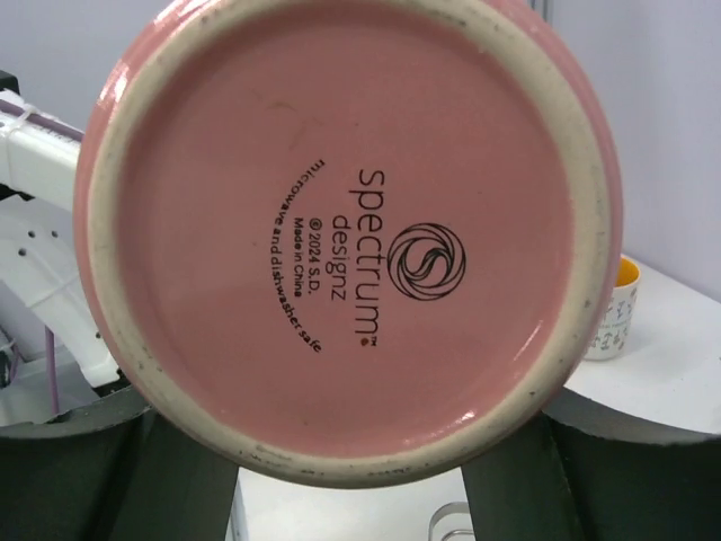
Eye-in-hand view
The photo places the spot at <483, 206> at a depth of 2.5 inches.
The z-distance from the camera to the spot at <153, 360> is 2.6 inches.
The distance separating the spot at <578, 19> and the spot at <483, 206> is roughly 33.7 inches.
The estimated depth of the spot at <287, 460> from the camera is 2.7 inches.
